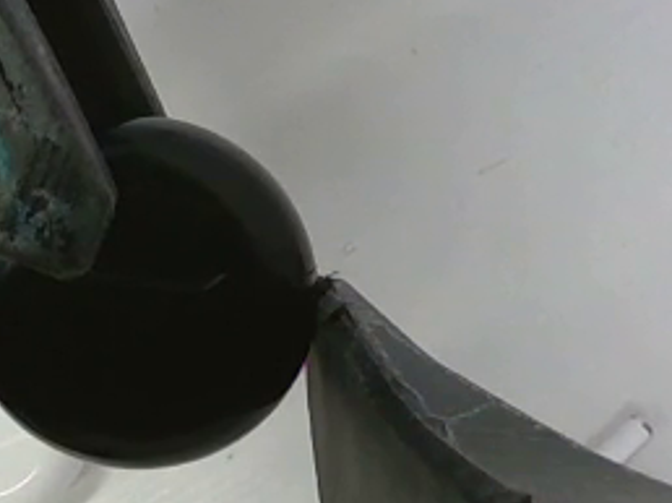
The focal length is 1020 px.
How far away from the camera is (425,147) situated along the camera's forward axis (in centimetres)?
28.2

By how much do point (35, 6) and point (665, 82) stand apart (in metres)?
0.195

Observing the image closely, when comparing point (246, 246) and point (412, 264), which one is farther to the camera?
point (412, 264)

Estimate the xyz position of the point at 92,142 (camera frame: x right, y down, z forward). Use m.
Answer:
(-0.029, -0.013, 0.119)

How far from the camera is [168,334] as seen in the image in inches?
5.16

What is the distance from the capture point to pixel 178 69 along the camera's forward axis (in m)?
0.289

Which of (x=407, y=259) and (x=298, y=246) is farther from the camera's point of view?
(x=407, y=259)

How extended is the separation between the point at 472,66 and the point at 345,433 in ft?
0.613

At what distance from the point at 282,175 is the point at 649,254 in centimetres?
9.6

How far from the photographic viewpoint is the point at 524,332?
0.273 metres

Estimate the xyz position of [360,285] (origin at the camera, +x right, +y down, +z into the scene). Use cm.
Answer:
(0.6, 0.9, 27.6)

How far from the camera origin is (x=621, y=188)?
27.9 cm

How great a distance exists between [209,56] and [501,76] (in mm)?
81

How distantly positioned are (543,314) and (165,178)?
6.52 inches

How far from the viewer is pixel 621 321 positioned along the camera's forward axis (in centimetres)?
27.2

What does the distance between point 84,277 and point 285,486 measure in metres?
0.152

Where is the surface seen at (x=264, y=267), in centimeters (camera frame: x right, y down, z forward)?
(-0.9, 0.2, 13.1)

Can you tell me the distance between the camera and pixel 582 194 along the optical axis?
27.9 centimetres

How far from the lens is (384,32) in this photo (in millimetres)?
289

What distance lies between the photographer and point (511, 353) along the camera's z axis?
10.70 inches
